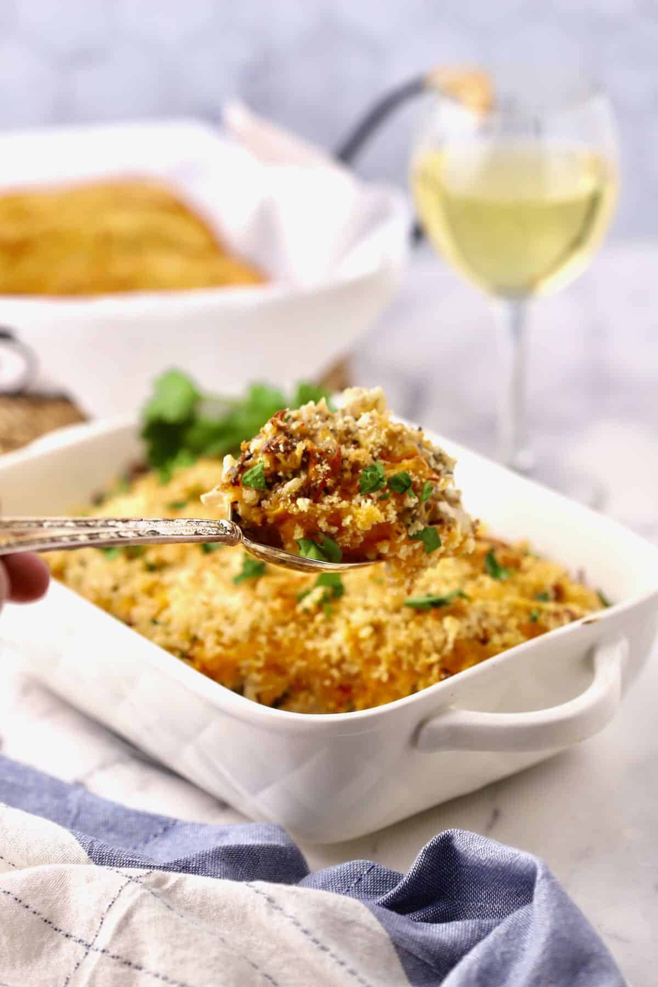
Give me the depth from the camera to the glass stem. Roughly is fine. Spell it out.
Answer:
Eight hundred twenty millimetres.
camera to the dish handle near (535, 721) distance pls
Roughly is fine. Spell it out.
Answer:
Five hundred twenty-three millimetres.
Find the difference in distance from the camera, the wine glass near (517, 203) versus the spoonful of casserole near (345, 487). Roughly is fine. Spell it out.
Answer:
Two hundred fourteen millimetres.
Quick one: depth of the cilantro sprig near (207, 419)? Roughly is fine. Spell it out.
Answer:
Seven hundred twenty-eight millimetres.
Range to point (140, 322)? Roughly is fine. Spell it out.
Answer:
Seven hundred eighty-eight millimetres.
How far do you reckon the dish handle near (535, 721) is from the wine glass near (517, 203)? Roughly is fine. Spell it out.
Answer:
Three hundred one millimetres.
